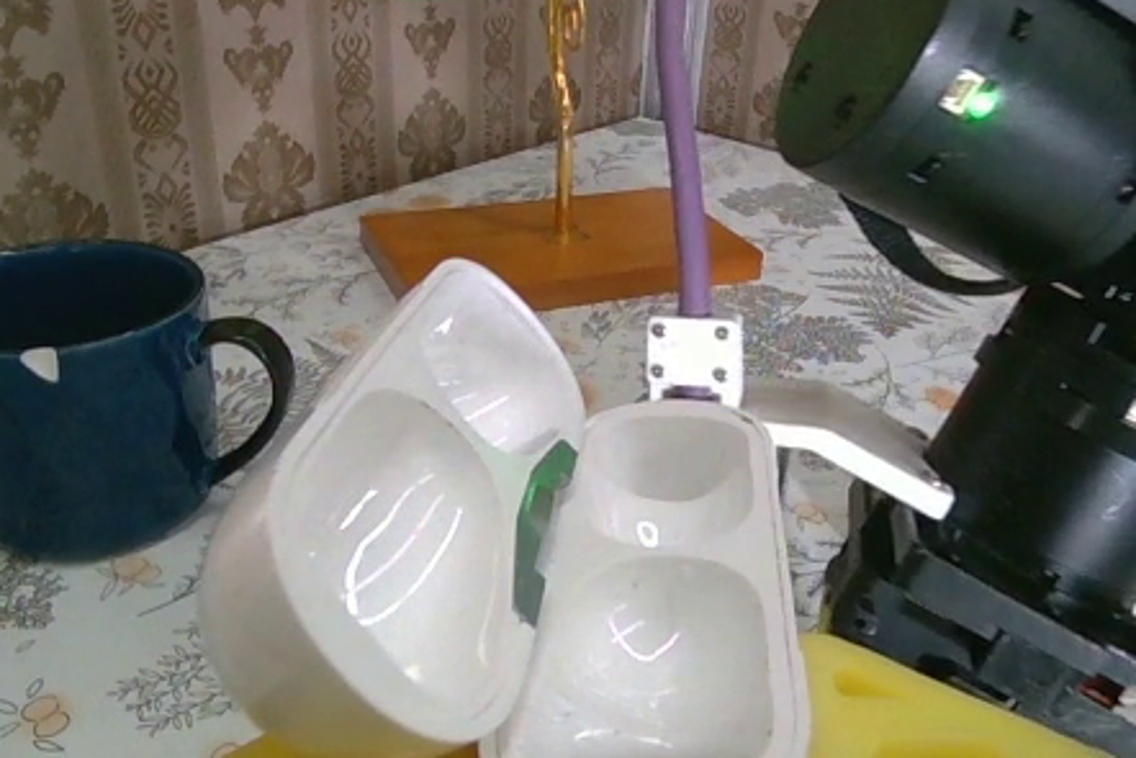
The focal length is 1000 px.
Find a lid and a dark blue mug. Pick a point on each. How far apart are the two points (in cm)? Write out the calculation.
Lid: pixel (381, 528), depth ≈ 6.4 cm
Dark blue mug: pixel (55, 391), depth ≈ 30.6 cm
Difference across the image ≈ 16.4 cm
Depth difference = 30.6 - 6.4 = 24.2 cm
Total distance = √(difference across the image² + depth difference²) = √(16.4² + 24.2²) = 29.2 cm
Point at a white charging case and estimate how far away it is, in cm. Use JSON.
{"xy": [654, 687], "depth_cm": 6.6}
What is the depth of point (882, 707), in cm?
7.3
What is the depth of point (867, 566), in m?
0.22
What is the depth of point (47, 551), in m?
0.34
